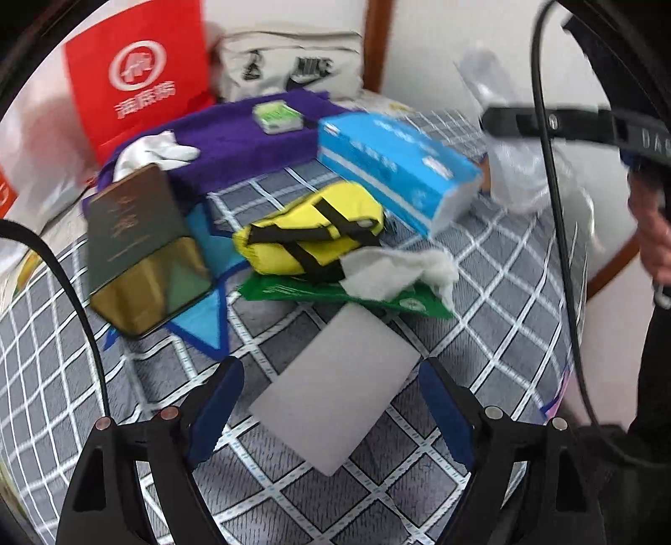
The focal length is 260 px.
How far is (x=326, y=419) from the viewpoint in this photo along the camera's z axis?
0.11 meters

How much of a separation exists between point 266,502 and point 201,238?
0.650 feet

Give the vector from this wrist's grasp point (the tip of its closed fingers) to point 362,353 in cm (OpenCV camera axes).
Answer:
(1.5, -0.5, -0.8)

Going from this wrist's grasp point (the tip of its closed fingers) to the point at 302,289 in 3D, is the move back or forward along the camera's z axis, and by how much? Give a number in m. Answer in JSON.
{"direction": "forward", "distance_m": 0.026}

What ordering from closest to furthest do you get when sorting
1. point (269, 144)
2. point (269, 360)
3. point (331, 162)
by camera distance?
point (269, 360), point (269, 144), point (331, 162)

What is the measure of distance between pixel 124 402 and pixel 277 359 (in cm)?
11.2

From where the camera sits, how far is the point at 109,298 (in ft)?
0.35

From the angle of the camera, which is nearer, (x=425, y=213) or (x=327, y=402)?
(x=327, y=402)

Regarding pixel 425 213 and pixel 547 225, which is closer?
pixel 425 213

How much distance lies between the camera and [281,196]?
0.755 feet

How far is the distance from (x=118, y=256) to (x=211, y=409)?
0.10 meters

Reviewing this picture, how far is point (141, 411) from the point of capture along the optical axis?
112 mm

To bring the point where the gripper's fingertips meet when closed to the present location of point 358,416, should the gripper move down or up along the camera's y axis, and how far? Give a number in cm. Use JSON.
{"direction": "down", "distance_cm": 2.2}

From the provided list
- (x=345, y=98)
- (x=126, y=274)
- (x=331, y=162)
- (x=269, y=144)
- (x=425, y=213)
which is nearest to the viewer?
(x=126, y=274)

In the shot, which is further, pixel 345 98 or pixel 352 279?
pixel 345 98

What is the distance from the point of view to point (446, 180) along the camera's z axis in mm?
175

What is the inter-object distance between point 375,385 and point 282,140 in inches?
9.39

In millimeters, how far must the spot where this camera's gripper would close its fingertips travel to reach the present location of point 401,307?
50

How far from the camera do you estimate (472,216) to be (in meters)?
0.24

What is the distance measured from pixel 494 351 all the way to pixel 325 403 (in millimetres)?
137

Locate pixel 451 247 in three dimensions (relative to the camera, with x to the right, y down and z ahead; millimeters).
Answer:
(107, -39, 211)

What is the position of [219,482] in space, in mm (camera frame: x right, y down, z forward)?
(-60, 102, 100)

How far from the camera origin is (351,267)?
16.3 centimetres

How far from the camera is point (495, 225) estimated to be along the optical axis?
0.740 ft

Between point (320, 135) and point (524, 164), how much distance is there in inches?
8.20

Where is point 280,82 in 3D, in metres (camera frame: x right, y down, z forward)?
(-0.088, -0.364, 0.333)

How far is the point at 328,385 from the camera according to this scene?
0.11m
